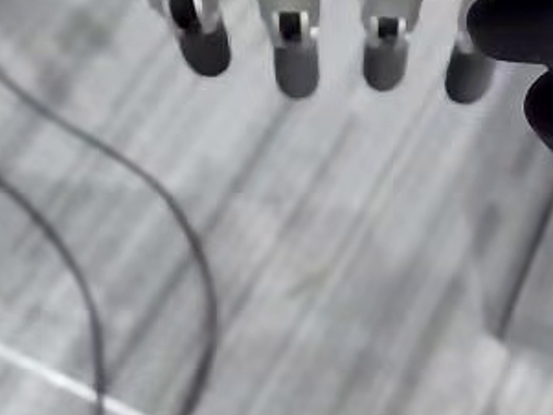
Range to the surface at (289, 151), in cm? Format: JSON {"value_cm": 62.7}
Range to the surface at (307, 158), in cm? Format: JSON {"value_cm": 63.2}
Range to the surface at (43, 201), in cm? Format: JSON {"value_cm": 56.5}
Range to the surface at (428, 318), in cm? Format: JSON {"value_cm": 67.3}
Range to the surface at (135, 392), in cm? Format: JSON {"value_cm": 58.8}
Range to the surface at (519, 248), in cm? Format: JSON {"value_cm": 70.8}
What's the distance to the surface at (37, 414) from the camera position, in cm? Format: JSON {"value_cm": 56.6}
